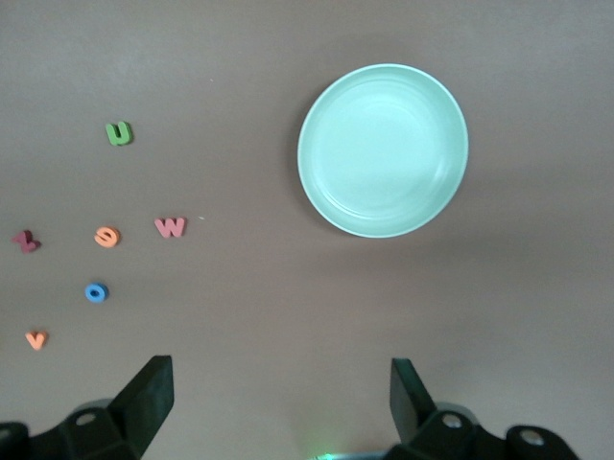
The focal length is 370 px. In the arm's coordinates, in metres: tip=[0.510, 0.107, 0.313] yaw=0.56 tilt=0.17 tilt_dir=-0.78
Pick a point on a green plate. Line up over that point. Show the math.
Green plate: at (383, 149)
Spot straight below the gripper: (287, 207)
Offset right in the picture ~ 0.116 m
Offset up in the picture ~ 0.071 m
Picture right, in the arm's axes = (cos(yaw), sin(yaw)) = (cos(0.56), sin(0.56)) = (0.847, 0.531)
Picture up, in the arm's axes = (-sin(yaw), cos(yaw)) = (-0.531, 0.847)
Move = offset right * picture right + offset up * picture up = 0.116 * (0.847, 0.531) + 0.071 * (-0.531, 0.847) = (0.061, 0.122) m
New position = tip + move = (0.510, 0.107) + (0.061, 0.122) = (0.571, 0.229) m
Distance to move = sqrt(0.061**2 + 0.122**2) = 0.136 m
Already lined up (within 0.02 m)? 0.136 >= 0.02, so no
